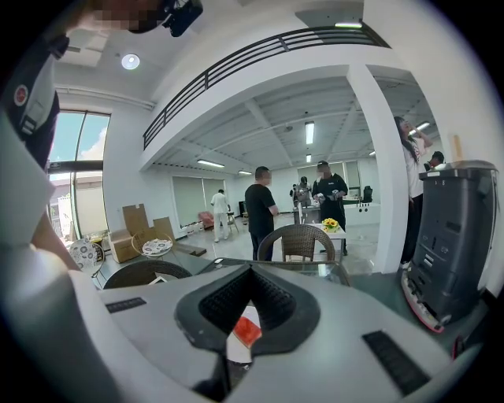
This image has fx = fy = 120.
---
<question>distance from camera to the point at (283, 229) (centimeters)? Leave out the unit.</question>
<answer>97</answer>
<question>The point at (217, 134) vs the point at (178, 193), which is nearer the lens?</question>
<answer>point at (217, 134)</answer>
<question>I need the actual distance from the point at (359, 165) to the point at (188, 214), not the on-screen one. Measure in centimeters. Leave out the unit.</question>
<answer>750</answer>
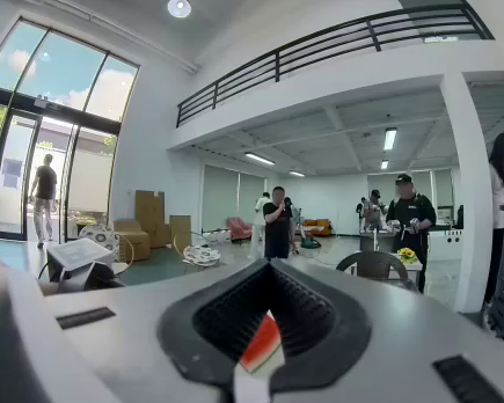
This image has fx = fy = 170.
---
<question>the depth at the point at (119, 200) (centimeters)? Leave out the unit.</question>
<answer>320</answer>
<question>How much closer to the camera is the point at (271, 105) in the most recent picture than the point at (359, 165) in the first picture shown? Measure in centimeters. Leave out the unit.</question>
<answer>207</answer>
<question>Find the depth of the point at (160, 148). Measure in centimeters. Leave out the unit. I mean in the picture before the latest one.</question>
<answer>194</answer>
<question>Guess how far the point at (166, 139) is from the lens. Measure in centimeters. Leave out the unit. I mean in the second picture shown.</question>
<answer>380</answer>
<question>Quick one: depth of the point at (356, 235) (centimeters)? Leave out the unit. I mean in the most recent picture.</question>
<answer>546</answer>
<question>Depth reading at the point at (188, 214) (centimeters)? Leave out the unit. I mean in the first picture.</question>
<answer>424</answer>
